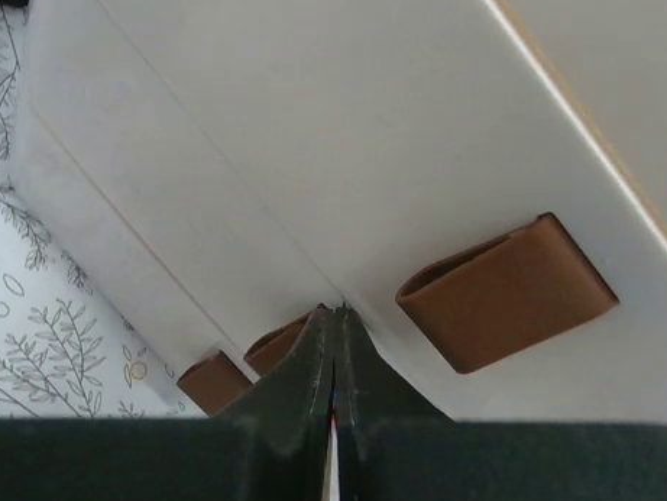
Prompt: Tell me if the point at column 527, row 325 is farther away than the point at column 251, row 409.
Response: Yes

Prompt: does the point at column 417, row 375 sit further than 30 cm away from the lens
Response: No

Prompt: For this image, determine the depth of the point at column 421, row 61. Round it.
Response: The camera is 9 cm from the point at column 421, row 61.

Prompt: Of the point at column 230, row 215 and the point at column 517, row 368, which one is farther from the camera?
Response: That would be the point at column 230, row 215.

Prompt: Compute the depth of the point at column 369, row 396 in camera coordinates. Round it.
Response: Roughly 9 cm.

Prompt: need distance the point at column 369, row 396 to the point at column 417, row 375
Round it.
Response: Somewhere around 6 cm.

